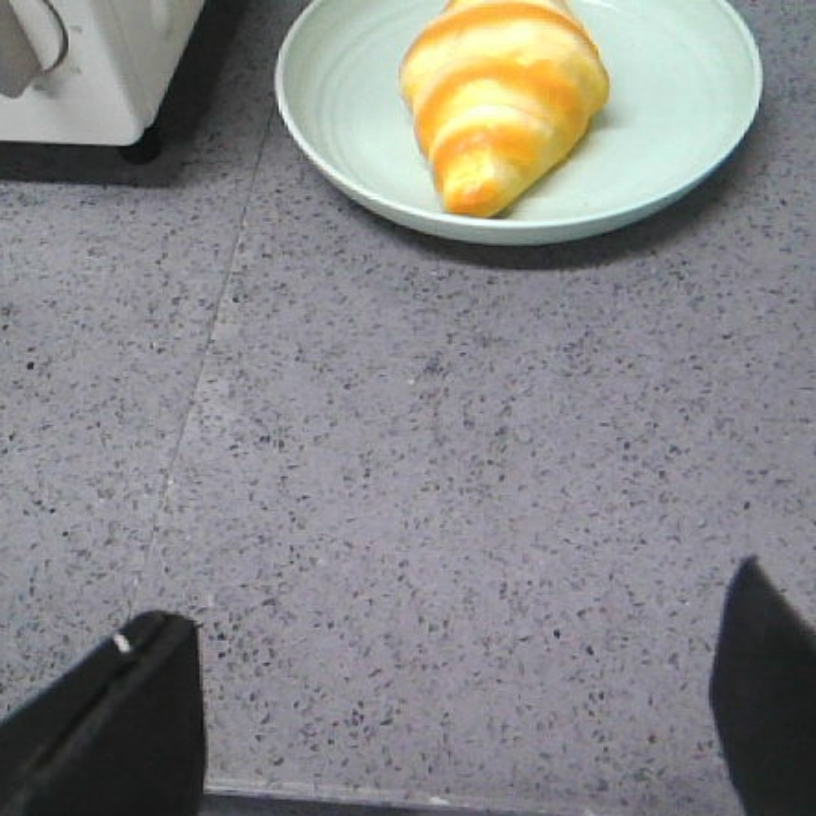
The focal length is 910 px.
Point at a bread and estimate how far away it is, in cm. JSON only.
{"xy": [503, 82], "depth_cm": 34.2}
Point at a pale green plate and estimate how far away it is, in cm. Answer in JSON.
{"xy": [680, 56], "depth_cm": 40.0}
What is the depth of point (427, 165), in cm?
37.6
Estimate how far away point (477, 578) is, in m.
0.275
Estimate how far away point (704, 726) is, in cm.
24.8
